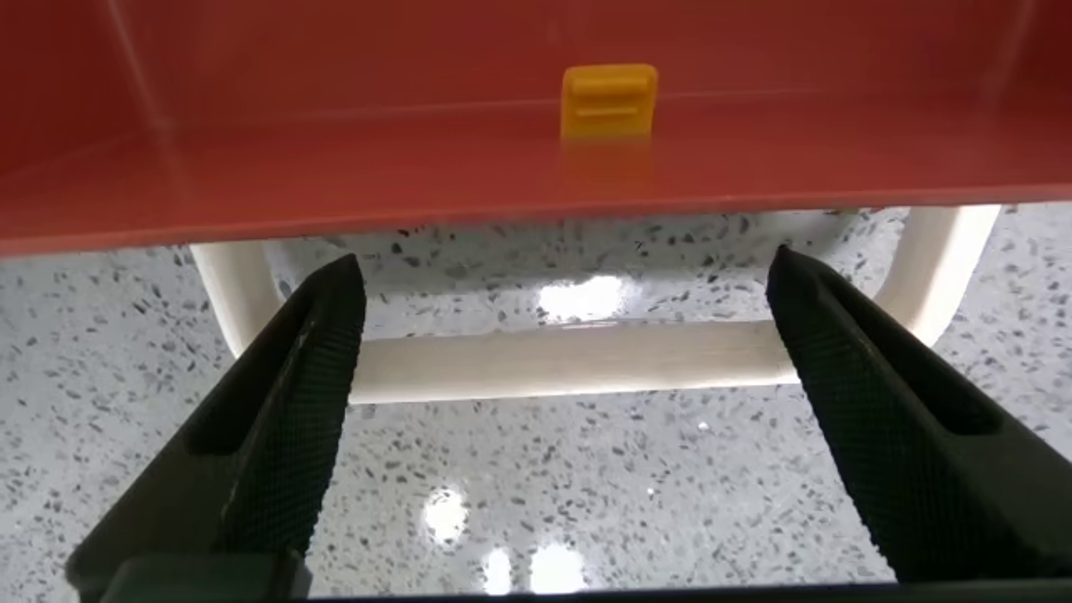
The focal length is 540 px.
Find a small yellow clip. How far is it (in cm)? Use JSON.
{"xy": [608, 91], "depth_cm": 9.4}
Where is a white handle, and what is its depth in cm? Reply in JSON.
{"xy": [608, 359], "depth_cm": 11.8}
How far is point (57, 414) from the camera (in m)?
0.16
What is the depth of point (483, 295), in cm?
14.4
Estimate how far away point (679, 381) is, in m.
0.12
